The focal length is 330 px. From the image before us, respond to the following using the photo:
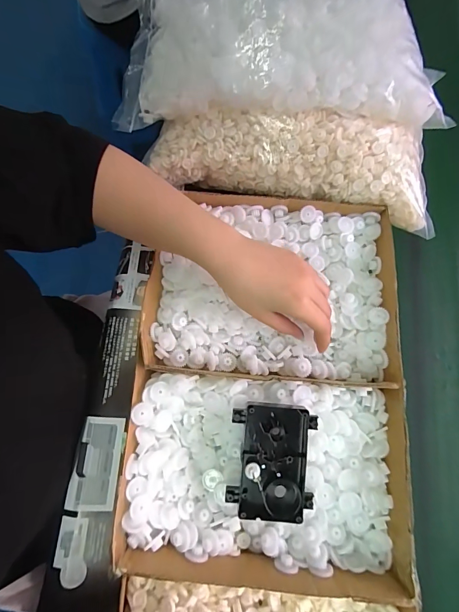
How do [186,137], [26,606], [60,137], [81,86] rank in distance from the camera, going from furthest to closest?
[81,86] → [26,606] → [186,137] → [60,137]

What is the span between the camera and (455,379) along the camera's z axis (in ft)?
1.314

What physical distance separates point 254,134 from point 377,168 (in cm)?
14.3

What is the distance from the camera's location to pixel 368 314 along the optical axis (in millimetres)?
372

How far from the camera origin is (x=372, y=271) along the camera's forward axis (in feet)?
1.293

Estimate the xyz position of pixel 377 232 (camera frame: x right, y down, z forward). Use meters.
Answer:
(0.176, -0.090, 0.389)

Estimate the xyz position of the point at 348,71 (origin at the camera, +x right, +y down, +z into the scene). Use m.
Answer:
(0.119, -0.235, 0.313)

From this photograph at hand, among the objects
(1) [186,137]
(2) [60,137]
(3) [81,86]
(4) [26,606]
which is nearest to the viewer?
(2) [60,137]

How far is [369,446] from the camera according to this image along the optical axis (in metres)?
0.348

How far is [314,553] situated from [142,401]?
21.4 cm

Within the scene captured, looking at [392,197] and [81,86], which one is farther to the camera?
[81,86]

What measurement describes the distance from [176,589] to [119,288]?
0.299 m

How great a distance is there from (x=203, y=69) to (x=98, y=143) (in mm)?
132

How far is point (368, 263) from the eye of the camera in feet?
1.285

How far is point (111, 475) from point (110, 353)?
0.408ft

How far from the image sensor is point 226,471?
1.149 ft

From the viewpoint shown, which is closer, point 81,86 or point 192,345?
point 192,345

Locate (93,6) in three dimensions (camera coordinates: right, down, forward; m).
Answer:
(-0.295, -0.653, 0.664)

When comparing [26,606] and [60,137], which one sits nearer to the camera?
[60,137]

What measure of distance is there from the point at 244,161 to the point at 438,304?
30.4cm

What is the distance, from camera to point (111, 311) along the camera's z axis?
0.397 m

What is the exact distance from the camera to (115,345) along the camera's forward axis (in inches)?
15.29

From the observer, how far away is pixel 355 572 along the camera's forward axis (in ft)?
1.075
